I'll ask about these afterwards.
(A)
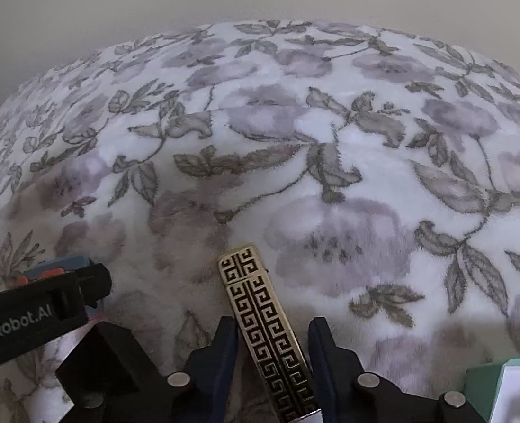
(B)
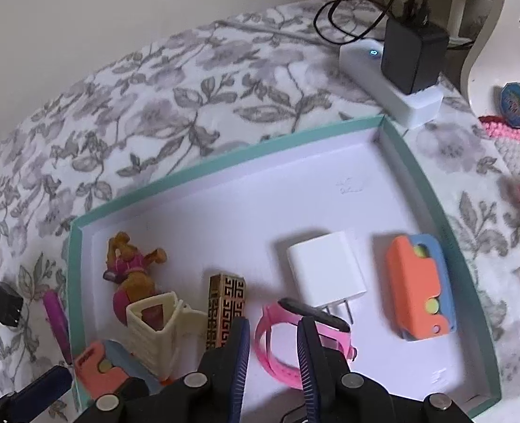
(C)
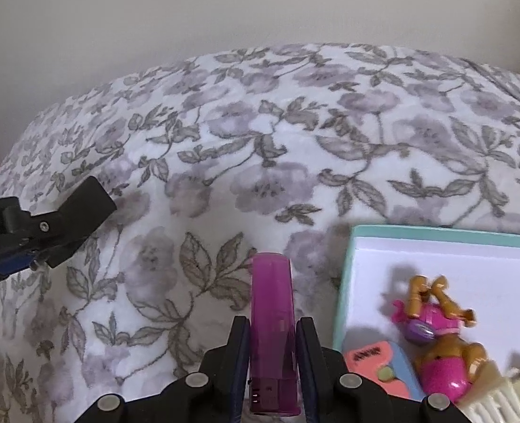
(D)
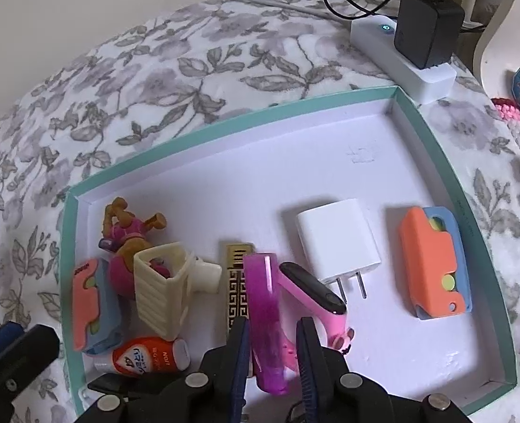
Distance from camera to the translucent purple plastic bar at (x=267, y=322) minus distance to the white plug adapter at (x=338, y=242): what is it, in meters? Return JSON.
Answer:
{"estimate_m": -0.028}
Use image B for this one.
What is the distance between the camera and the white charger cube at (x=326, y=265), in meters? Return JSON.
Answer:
{"estimate_m": 0.175}
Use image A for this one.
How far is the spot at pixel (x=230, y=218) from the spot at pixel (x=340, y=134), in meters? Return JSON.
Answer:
{"estimate_m": 0.089}
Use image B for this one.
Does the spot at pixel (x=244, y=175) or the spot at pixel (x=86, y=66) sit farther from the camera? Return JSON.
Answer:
{"estimate": "spot at pixel (x=86, y=66)"}
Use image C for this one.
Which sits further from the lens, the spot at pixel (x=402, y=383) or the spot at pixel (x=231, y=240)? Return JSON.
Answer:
{"estimate": "spot at pixel (x=231, y=240)"}
